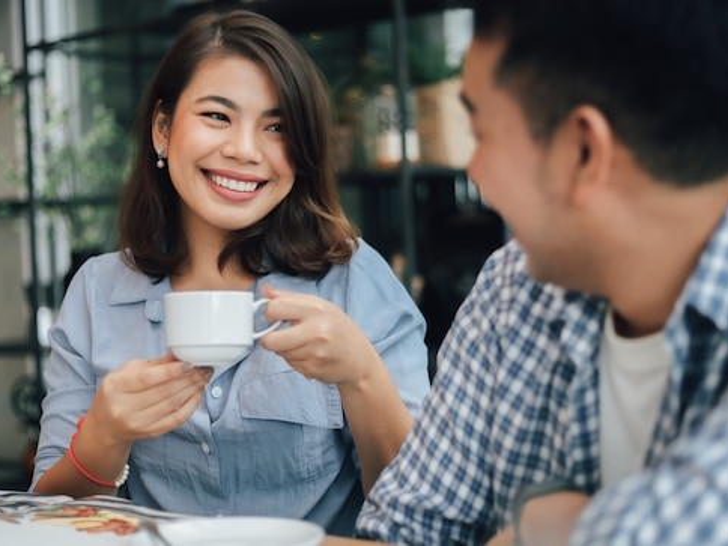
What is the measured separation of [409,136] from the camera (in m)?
3.11

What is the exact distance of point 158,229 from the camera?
5.91 ft

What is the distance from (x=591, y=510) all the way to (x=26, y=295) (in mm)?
4124

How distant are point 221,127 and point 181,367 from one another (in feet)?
1.63

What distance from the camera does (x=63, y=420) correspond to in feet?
5.42

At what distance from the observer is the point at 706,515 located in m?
0.70

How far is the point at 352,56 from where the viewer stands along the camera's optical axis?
3.29 m

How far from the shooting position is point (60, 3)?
14.6 feet

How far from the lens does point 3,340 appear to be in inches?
190

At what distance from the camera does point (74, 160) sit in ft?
13.9

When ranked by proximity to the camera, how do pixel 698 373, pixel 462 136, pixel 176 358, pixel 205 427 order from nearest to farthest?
pixel 698 373 < pixel 176 358 < pixel 205 427 < pixel 462 136

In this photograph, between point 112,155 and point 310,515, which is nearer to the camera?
point 310,515

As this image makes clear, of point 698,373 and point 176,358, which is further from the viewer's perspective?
point 176,358

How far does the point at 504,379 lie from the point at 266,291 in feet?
1.04

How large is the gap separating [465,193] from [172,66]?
1.55 m

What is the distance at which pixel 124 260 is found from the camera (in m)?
1.80

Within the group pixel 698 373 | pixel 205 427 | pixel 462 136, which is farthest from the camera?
pixel 462 136

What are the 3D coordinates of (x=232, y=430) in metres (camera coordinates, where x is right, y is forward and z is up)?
(-0.19, 1.62, -0.23)

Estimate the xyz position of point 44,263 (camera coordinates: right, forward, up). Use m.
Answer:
(-1.27, 4.43, 0.04)

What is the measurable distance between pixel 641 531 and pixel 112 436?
0.84 meters

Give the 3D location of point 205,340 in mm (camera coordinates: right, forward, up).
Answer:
(-171, 1210, -73)

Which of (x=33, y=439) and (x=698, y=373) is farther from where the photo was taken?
(x=33, y=439)

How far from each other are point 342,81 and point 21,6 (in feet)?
5.34
